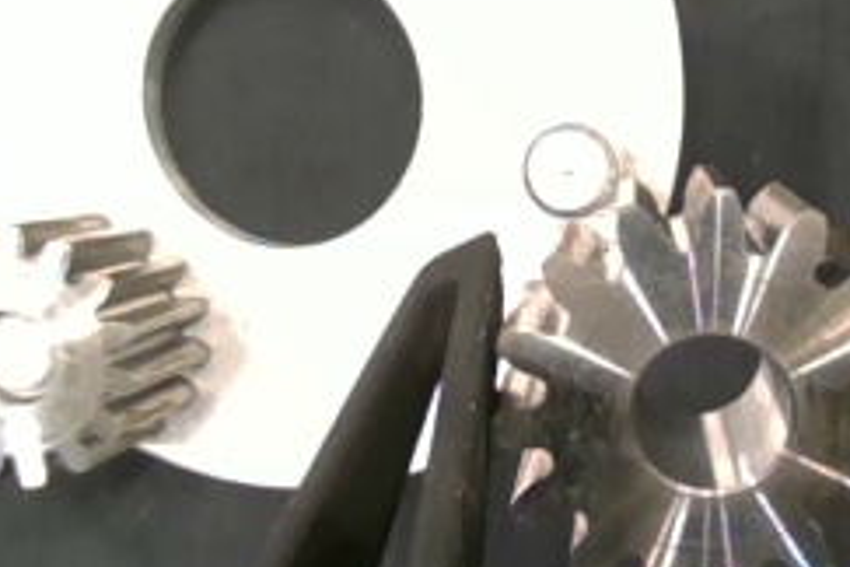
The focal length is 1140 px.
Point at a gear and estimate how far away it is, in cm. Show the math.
Location: (57, 358)
Edge pixels: (8, 228), (88, 467)
Span in the image = √((88 − 8)² + (467 − 228)²) = 252 px
Actual span ≈ 3.9 cm
Depth = focal length × actual span / span in the image = 1140 × 3.9 / 252 = 17.6 cm
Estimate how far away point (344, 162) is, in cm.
20.2
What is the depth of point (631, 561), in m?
0.210
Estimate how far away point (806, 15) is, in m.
0.192
